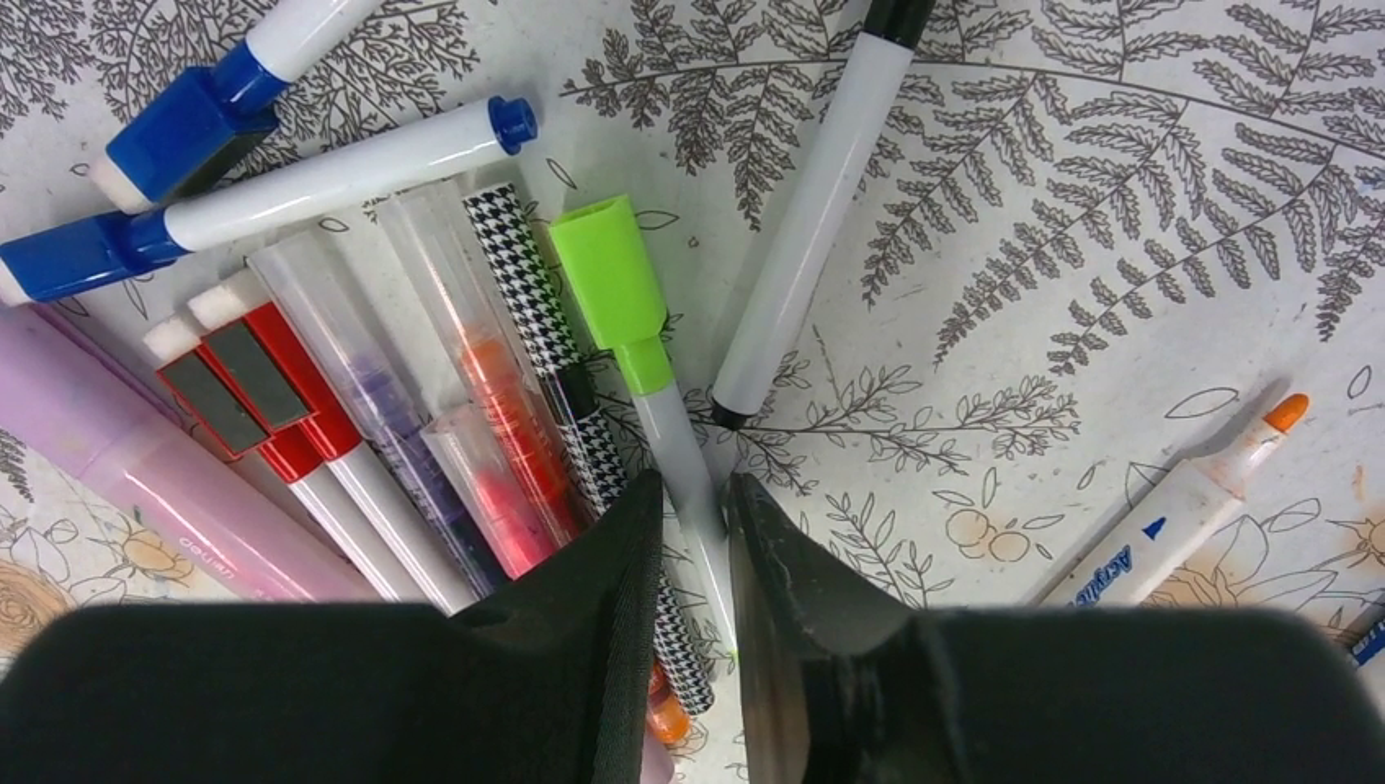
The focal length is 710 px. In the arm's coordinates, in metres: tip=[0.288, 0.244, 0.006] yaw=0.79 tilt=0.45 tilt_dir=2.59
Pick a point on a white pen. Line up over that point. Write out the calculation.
White pen: pixel (828, 175)
Spot straight below the gripper: (695, 486)
Error right in the picture ≈ 0.024 m
Error up in the picture ≈ 0.064 m
Picture right, in the arm's axes = (cos(yaw), sin(yaw)) = (cos(0.79), sin(0.79)) = (0.704, 0.710)
Picture up, in the arm's axes = (-sin(yaw), cos(yaw)) = (-0.710, 0.704)
Move = error right × picture right + error up × picture up = 0.024 × (0.704, 0.710) + 0.064 × (-0.710, 0.704) = (-0.029, 0.062) m
New position = tip + move = (0.288, 0.244) + (-0.029, 0.062) = (0.259, 0.306) m
Length of the move = √((-0.029)² + 0.062²) = 0.068 m
Lined up already (within 0.02 m)? 0.068 ≥ 0.02, so no
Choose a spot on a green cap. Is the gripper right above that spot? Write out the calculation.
Green cap: pixel (598, 244)
Spot straight below the gripper: (695, 486)
Error right in the picture ≈ -0.015 m
Error up in the picture ≈ 0.053 m
Picture right, in the arm's axes = (cos(yaw), sin(yaw)) = (cos(0.79), sin(0.79)) = (0.704, 0.710)
Picture up, in the arm's axes = (-sin(yaw), cos(yaw)) = (-0.710, 0.704)
Move = error right × picture right + error up × picture up = -0.015 × (0.704, 0.710) + 0.053 × (-0.710, 0.704) = (-0.048, 0.027) m
New position = tip + move = (0.288, 0.244) + (-0.048, 0.027) = (0.240, 0.271) m
Length of the move = √((-0.048)² + 0.027²) = 0.055 m
Lined up (within 0.02 m)? 0.055 ≥ 0.02, so no
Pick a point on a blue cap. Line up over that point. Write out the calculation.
Blue cap: pixel (103, 249)
Spot straight below the gripper: (695, 486)
Error right in the picture ≈ -0.107 m
Error up in the picture ≈ 0.051 m
Picture right, in the arm's axes = (cos(yaw), sin(yaw)) = (cos(0.79), sin(0.79)) = (0.704, 0.710)
Picture up, in the arm's axes = (-sin(yaw), cos(yaw)) = (-0.710, 0.704)
Move = error right × picture right + error up × picture up = -0.107 × (0.704, 0.710) + 0.051 × (-0.710, 0.704) = (-0.112, -0.040) m
New position = tip + move = (0.288, 0.244) + (-0.112, -0.040) = (0.176, 0.204) m
Length of the move = √((-0.112)² + (-0.040)²) = 0.119 m
Lined up already (within 0.02 m)? 0.119 ≥ 0.02, so no
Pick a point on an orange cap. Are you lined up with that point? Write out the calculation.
Orange cap: pixel (1291, 409)
Spot straight below the gripper: (695, 486)
Error right in the picture ≈ 0.109 m
Error up in the picture ≈ 0.025 m
Picture right, in the arm's axes = (cos(yaw), sin(yaw)) = (cos(0.79), sin(0.79)) = (0.704, 0.710)
Picture up, in the arm's axes = (-sin(yaw), cos(yaw)) = (-0.710, 0.704)
Move = error right × picture right + error up × picture up = 0.109 × (0.704, 0.710) + 0.025 × (-0.710, 0.704) = (0.059, 0.095) m
New position = tip + move = (0.288, 0.244) + (0.059, 0.095) = (0.347, 0.339) m
Length of the move = √(0.059² + 0.095²) = 0.112 m
Lined up (within 0.02 m)? 0.112 ≥ 0.02, so no
